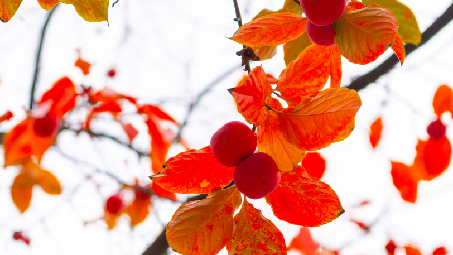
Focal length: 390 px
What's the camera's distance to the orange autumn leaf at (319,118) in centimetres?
~27.6 cm
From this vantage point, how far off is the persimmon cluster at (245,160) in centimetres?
~28.4 cm
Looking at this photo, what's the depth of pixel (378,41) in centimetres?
~26.9 cm
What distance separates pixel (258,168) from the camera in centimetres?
~27.6 cm
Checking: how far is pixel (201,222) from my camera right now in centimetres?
~29.9 cm
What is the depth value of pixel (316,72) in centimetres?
~33.3 cm
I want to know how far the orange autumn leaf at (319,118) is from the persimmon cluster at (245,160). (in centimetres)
~6.2 cm
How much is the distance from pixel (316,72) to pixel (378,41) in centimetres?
~7.5 cm
